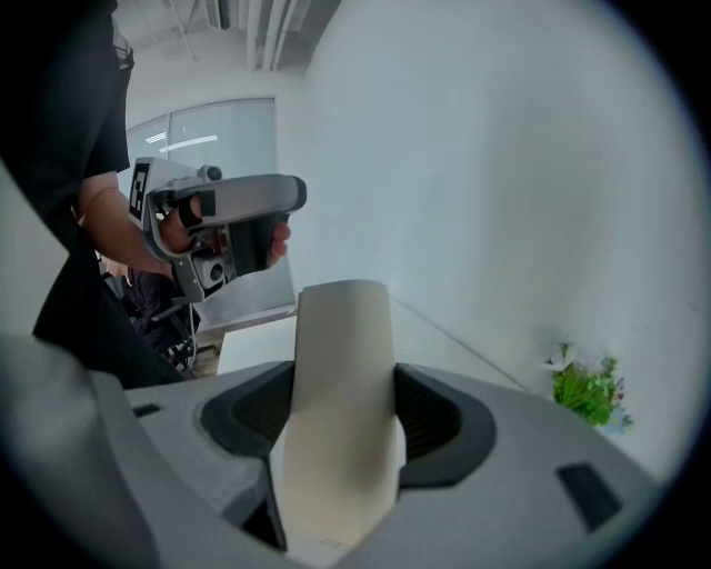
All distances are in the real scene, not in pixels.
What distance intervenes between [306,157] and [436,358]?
1.404 metres

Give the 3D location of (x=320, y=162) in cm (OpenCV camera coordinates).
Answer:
(-20.8, -71.5, 86.1)

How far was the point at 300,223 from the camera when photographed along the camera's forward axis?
1400mm

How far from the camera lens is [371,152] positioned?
1.737 feet

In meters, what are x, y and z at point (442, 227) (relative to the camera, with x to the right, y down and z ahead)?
(0.224, -0.145, 0.393)

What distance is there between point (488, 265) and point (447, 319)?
0.199 metres

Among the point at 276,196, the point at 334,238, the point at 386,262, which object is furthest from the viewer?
the point at 334,238

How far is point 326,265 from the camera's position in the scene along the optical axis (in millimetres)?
1092

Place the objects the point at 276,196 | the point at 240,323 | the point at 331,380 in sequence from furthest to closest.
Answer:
the point at 240,323, the point at 276,196, the point at 331,380

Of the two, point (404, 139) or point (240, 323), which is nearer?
point (404, 139)

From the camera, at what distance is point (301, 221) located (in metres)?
1.372

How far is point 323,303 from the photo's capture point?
9.5cm

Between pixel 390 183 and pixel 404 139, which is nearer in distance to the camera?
pixel 404 139

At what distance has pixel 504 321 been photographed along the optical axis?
30.4 centimetres

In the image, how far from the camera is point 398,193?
1.602 ft

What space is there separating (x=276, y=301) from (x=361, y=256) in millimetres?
1943

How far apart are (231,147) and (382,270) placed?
69.55 inches

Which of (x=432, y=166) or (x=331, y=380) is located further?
(x=432, y=166)

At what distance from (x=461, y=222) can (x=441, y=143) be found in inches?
8.06

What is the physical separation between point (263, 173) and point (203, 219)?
1.732 metres

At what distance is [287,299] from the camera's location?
229.2 cm

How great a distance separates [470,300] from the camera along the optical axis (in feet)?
1.243

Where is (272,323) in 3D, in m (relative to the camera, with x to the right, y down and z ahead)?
(-0.250, 0.123, 0.470)
